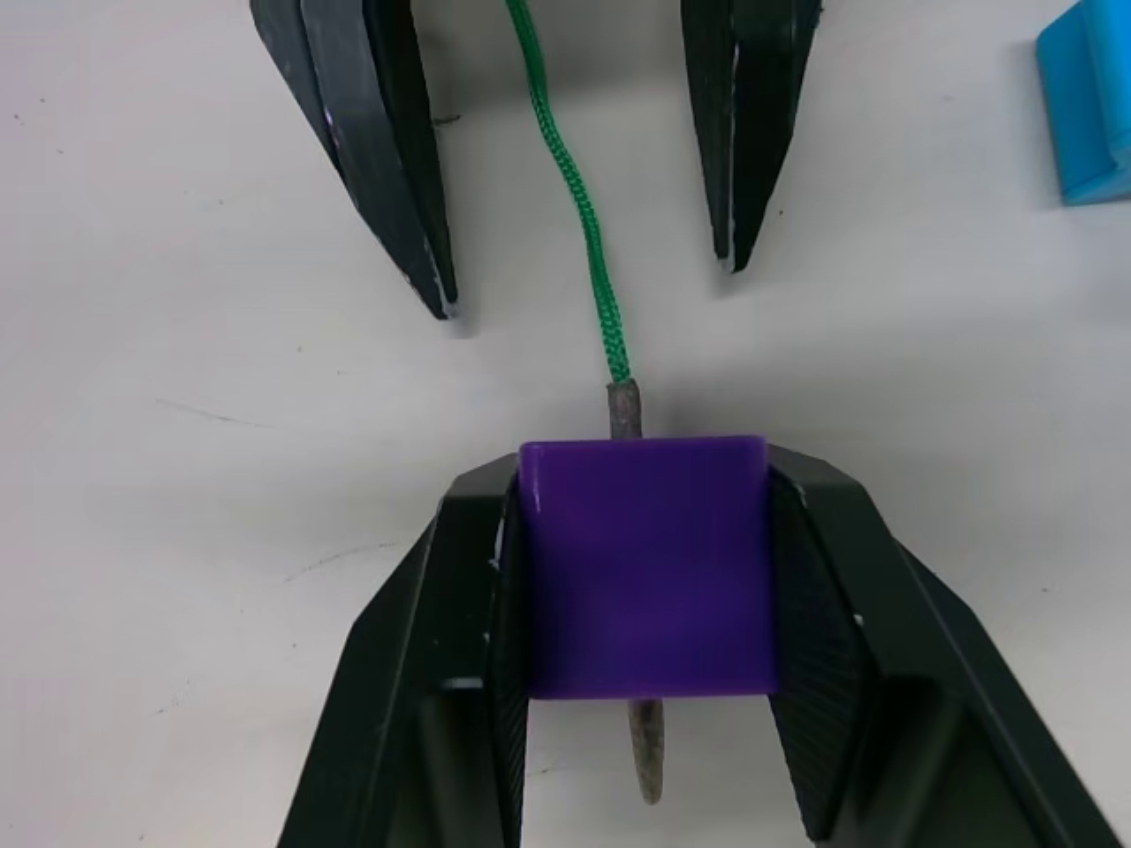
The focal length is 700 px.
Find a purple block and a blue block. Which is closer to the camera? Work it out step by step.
Purple block: at (649, 529), depth ≈ 7.6 cm
Blue block: at (1085, 45), depth ≈ 10.2 cm
Comparison: 7.6 < 10.2
Closer: purple block
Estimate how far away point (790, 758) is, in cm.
7.6
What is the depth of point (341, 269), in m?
0.111
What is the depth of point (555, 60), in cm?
11.4
